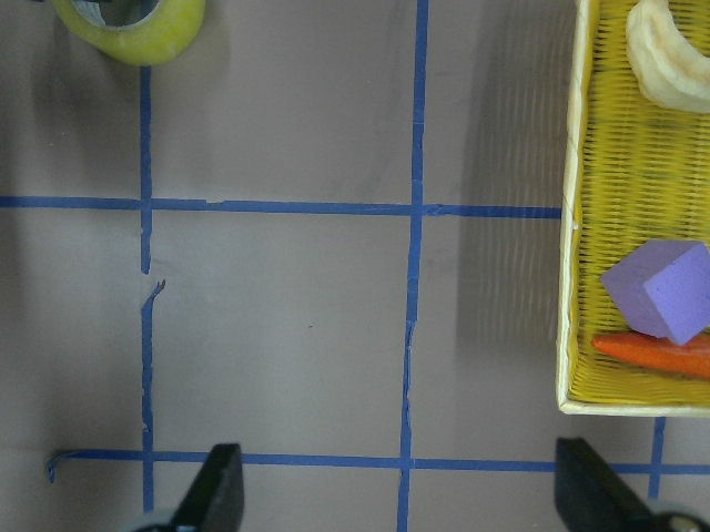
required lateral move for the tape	Left
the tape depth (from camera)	41.8 cm
